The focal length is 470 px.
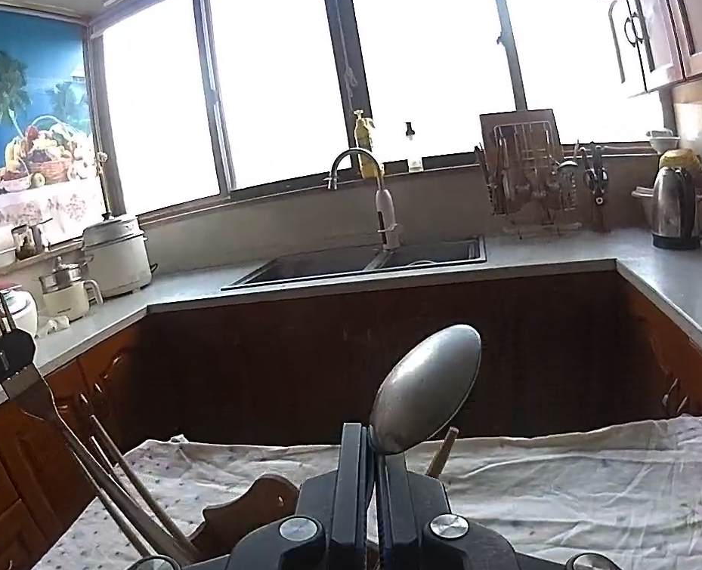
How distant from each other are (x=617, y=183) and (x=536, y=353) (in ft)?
2.427

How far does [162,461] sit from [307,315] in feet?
2.466

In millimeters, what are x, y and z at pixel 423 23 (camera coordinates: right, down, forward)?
(290, -1092, 1697)

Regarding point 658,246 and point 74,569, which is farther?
point 658,246

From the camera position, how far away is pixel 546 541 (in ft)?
1.149

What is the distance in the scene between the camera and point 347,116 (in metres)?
1.849

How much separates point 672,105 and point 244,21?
6.253ft

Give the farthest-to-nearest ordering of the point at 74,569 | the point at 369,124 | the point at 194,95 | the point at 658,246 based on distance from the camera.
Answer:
1. the point at 194,95
2. the point at 369,124
3. the point at 658,246
4. the point at 74,569

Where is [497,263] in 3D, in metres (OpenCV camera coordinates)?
(0.385, -0.061, 1.186)

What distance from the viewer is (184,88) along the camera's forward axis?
6.605ft

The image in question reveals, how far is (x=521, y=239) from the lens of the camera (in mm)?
1429

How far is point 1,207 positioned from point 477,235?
1904 millimetres

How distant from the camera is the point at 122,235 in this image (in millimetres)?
1685

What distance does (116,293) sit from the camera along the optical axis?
1666mm

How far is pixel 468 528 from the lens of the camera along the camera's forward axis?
7.4 cm

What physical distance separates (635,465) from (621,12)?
1.516 m

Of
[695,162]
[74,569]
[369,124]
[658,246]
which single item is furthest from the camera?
[369,124]

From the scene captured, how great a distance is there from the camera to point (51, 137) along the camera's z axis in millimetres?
1789

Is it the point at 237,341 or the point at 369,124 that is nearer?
the point at 237,341

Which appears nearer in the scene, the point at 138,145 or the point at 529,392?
the point at 529,392

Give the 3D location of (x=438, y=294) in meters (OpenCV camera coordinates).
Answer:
(0.227, 0.023, 1.195)

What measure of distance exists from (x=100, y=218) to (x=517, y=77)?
80.76 inches

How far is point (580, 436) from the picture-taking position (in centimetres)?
46.3
